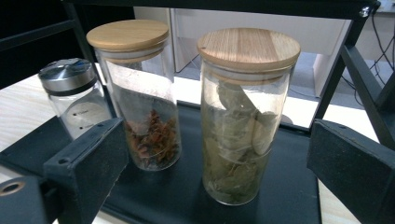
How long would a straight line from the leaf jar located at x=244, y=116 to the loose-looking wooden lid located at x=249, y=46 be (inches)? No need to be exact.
2
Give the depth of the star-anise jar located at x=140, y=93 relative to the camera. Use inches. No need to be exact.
7
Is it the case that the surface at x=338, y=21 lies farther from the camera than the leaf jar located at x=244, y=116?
yep
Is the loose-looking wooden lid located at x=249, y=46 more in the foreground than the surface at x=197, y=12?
yep
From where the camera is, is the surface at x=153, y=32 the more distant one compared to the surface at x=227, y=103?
yep
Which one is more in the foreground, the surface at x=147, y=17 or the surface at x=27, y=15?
surface at x=27, y=15
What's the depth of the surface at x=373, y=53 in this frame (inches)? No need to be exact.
48
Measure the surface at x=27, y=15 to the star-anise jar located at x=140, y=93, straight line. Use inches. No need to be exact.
45
